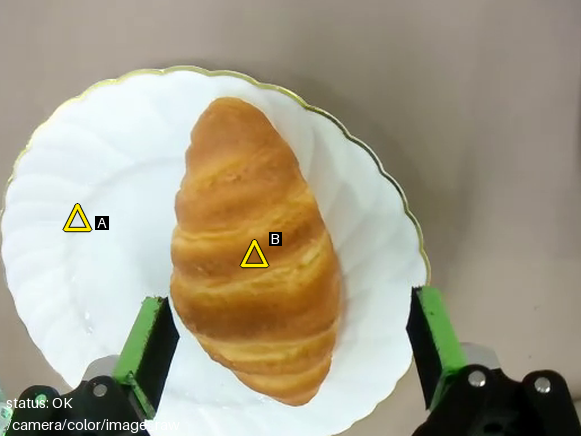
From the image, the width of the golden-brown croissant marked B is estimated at 63mm.
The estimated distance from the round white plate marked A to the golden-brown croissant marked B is 103mm.
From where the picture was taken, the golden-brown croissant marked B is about 139mm away.
